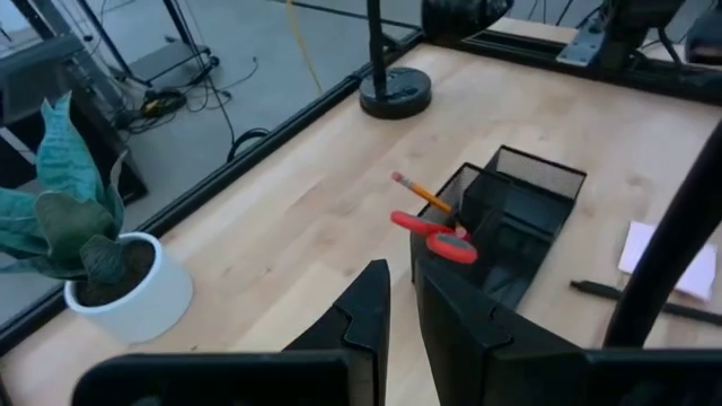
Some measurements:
What is the depth value of the spot at x=33, y=53? (Unit: cm) Round it. Don't use digits. one hundred eighty-eight centimetres
Which sits in front relative to the camera, the spot at x=255, y=23 or the spot at x=223, y=140? the spot at x=223, y=140
How much extra depth does the spot at x=156, y=150 have over the spot at x=703, y=255? (Unit: cm) Round it. Don't use digits. one hundred eighty-one centimetres
Give me the depth of the spot at x=332, y=239. (Unit: cm) Round it. Don't use digits. forty-six centimetres
What's the distance from my viewpoint to the spot at x=679, y=332? (Unit: cm) Round it. Don't use digits. thirty-three centimetres
